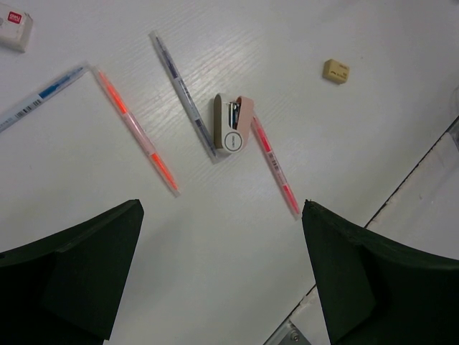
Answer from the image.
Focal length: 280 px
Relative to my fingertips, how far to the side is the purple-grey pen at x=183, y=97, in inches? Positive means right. -1.8
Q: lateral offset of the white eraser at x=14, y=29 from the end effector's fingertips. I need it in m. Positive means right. -0.175
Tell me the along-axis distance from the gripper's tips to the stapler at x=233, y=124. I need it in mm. 157
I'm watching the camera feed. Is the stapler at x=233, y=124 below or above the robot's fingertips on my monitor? Above
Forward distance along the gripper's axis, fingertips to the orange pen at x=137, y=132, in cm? 13.4
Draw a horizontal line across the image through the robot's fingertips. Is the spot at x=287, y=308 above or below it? Below
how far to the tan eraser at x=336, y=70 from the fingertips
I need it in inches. 12.0
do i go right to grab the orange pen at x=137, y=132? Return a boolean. False
